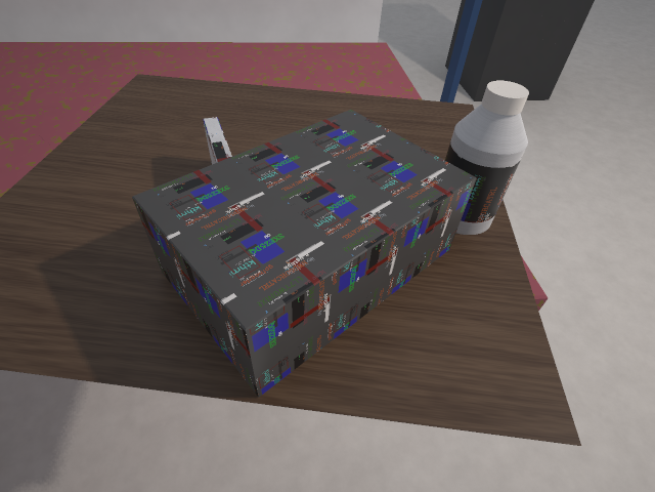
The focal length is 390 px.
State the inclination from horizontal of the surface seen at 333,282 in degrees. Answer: 90 deg
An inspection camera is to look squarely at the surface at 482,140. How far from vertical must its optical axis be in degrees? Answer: 57 deg
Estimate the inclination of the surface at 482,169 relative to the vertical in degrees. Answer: 0 deg
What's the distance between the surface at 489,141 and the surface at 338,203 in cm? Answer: 13 centimeters
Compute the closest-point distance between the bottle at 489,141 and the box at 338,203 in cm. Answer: 2 centimeters
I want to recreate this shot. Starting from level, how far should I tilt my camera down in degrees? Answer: 46 deg
